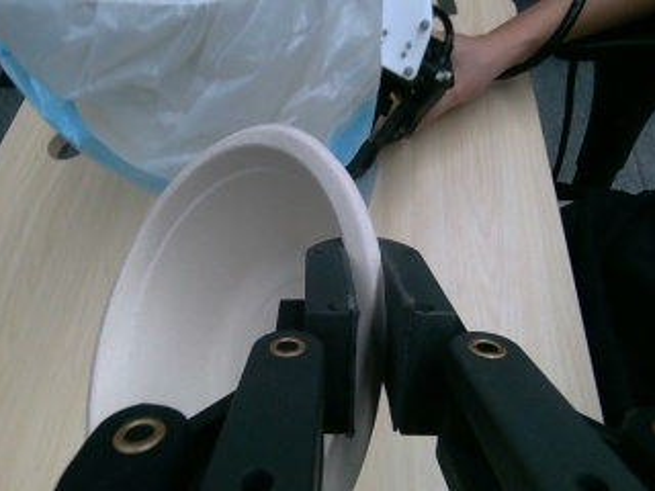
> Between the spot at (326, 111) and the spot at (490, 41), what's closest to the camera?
the spot at (326, 111)
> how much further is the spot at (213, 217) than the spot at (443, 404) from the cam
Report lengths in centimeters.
11.2 cm
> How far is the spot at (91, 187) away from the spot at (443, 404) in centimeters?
47.7 cm
